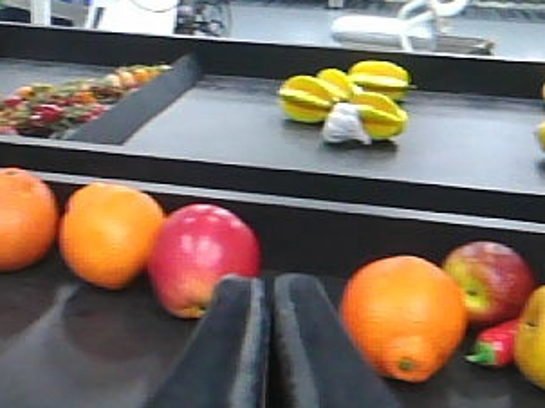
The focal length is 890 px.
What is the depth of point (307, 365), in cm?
9.2
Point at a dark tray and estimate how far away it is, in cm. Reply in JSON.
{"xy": [208, 125], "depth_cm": 136.0}
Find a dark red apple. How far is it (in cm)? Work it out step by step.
Position in the image: (493, 275)
Opposite edges: (474, 241), (510, 317)
Apparent span = √((510 - 474)² + (317 - 241)²) = 84 px
Real span ≈ 6.9 cm
Distance = focal length · real span / apparent span = 890 · 6.9 / 84 = 73.1 cm
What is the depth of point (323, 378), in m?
0.089
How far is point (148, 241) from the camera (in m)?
0.797
